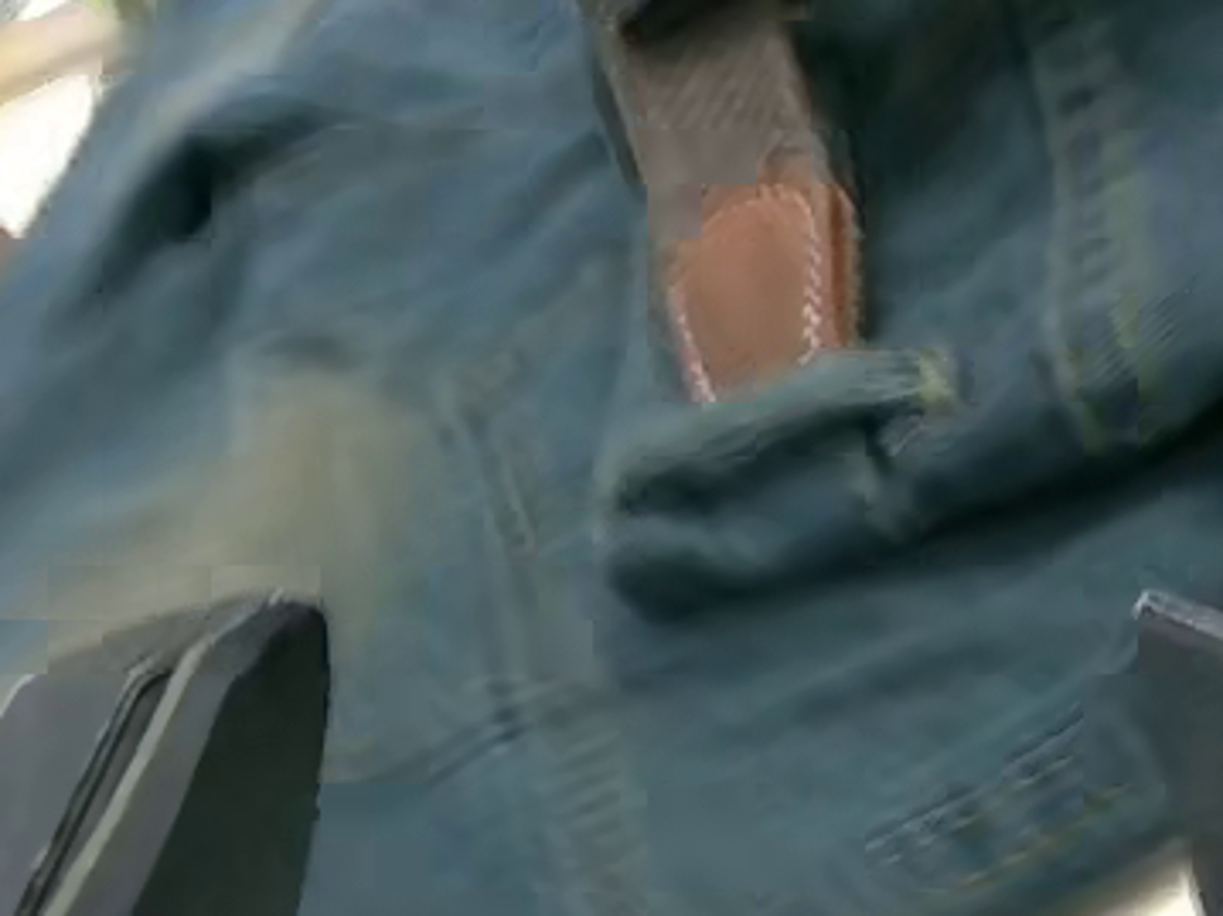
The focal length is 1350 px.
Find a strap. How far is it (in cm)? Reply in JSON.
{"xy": [751, 209], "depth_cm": 21.5}
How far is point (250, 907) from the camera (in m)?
0.08
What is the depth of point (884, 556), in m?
0.18
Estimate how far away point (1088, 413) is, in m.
0.16
